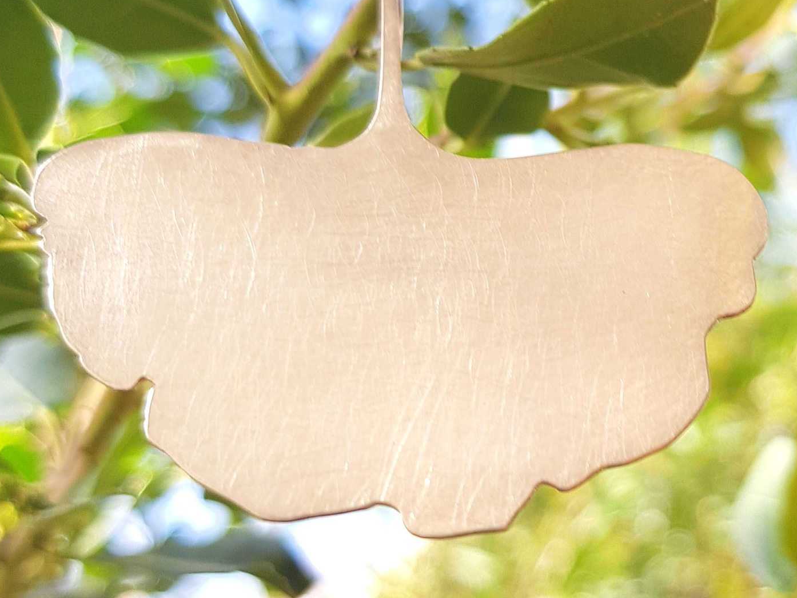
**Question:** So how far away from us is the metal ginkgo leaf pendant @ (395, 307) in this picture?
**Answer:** about 139 millimetres

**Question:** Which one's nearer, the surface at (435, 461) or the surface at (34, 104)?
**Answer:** the surface at (435, 461)

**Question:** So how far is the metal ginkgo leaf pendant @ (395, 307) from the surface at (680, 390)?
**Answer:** about 26 millimetres

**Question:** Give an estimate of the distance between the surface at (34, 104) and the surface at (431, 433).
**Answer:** about 61 millimetres

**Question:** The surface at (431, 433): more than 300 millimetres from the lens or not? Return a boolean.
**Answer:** false

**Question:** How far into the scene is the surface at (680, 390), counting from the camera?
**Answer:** about 137 millimetres

